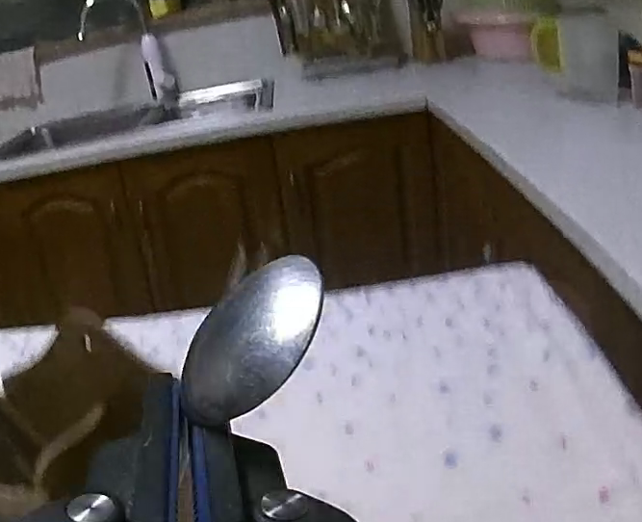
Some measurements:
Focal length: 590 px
| measured depth of the spot at column 631, row 381 | 0.51 m. |
| the spot at column 81, row 283 distance from lens | 1.39 m. |
| dist the spot at column 396, row 238 to the spot at column 132, row 270 | 0.64 m. |
